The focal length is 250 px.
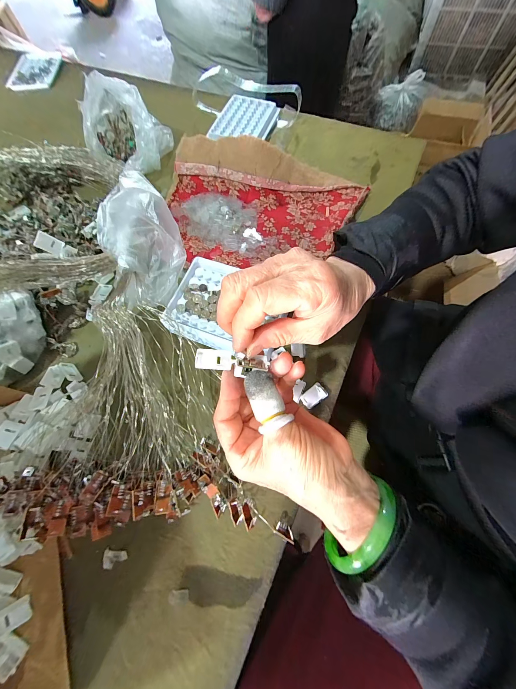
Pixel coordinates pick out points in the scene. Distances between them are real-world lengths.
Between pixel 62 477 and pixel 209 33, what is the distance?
1655 mm

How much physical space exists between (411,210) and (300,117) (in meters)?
0.35

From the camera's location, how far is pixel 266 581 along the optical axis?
0.738ft

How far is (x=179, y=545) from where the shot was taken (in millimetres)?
236

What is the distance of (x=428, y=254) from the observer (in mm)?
248

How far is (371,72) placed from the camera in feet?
3.83

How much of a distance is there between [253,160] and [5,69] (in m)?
0.70

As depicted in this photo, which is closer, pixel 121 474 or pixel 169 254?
pixel 121 474

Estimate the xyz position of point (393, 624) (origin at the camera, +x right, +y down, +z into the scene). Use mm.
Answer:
(94, 194, 175)

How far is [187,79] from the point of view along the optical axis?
4.113 feet

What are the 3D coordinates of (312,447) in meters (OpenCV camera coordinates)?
(0.038, 0.071, 0.174)

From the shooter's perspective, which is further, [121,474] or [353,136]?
[353,136]

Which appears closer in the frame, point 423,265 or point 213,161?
point 423,265

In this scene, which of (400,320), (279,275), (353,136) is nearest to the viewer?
(279,275)

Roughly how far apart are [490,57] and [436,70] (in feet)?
0.99

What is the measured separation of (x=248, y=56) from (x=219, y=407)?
157.2cm

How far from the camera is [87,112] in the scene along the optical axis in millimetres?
386

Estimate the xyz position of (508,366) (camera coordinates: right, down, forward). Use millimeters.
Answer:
(148, 13, 149)

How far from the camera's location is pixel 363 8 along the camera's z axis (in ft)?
3.42

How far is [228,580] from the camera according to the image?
226 millimetres

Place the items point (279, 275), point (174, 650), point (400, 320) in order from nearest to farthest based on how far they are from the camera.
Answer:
point (279, 275) < point (174, 650) < point (400, 320)

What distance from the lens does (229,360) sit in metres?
0.19

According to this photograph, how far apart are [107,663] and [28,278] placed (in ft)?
1.14
